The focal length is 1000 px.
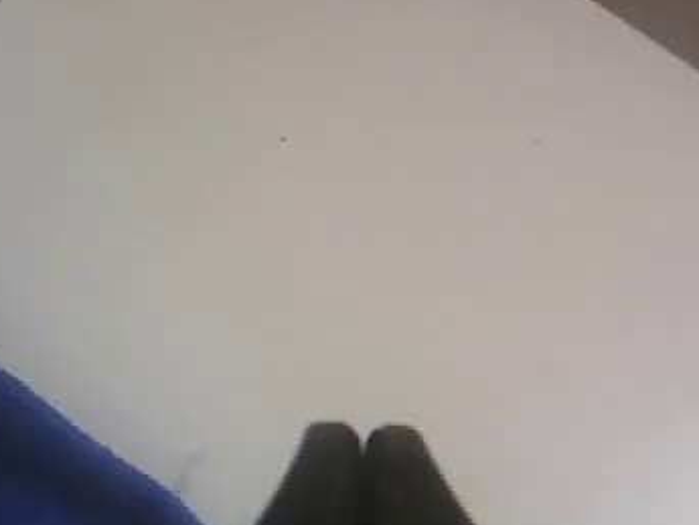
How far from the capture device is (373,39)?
438mm

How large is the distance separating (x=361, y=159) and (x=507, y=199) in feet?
0.211

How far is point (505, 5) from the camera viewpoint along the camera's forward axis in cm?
46.5

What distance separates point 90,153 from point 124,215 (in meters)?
0.029

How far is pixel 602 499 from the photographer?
374 millimetres

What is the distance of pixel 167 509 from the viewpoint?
316 millimetres

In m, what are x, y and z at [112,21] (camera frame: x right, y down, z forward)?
(-0.097, -0.099, 0.410)

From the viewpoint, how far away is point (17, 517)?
31.3 cm

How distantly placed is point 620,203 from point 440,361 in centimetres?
11.7

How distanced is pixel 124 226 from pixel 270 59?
0.328ft

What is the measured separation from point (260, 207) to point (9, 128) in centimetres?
9.9

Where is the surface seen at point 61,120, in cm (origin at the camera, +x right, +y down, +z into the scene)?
(-11.1, -5.5, 38.6)

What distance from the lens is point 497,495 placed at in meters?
0.365

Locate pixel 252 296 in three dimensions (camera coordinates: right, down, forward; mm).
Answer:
(-36, 13, 374)

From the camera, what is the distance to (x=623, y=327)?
40.7cm

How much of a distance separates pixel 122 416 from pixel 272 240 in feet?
0.289

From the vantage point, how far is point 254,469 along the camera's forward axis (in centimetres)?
34.8

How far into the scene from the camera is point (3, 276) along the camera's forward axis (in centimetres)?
35.5
